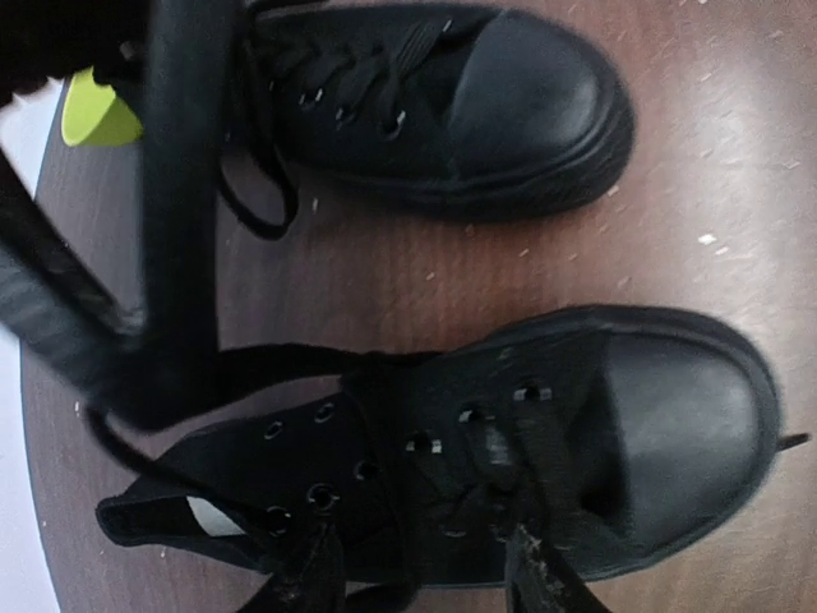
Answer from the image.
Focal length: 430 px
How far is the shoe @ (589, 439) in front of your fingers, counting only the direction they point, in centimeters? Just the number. 1.4
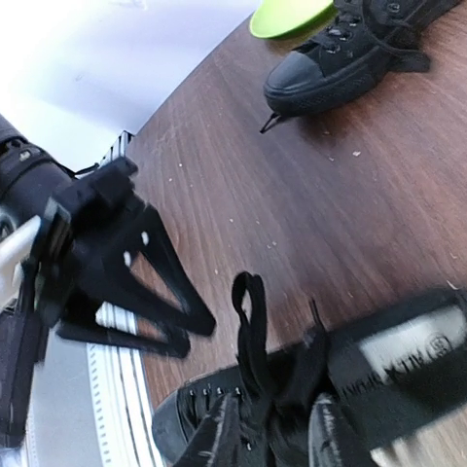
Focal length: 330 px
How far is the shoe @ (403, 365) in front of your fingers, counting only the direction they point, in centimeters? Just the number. 3.0
